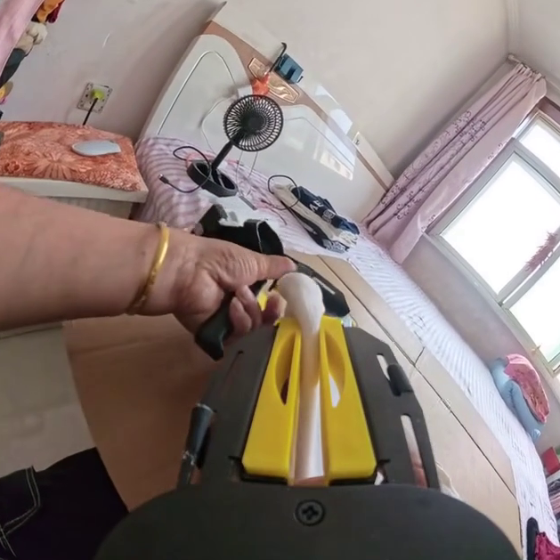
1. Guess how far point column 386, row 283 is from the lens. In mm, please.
1618 millimeters from the camera.
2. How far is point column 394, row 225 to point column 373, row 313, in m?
approx 2.08 meters
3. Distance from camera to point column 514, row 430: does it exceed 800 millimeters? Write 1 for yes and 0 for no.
1
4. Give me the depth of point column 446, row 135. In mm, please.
2259 millimeters from the camera.
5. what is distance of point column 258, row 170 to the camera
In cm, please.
I'd estimate 150 centimeters.
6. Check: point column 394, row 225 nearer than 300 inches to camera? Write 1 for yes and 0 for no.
1
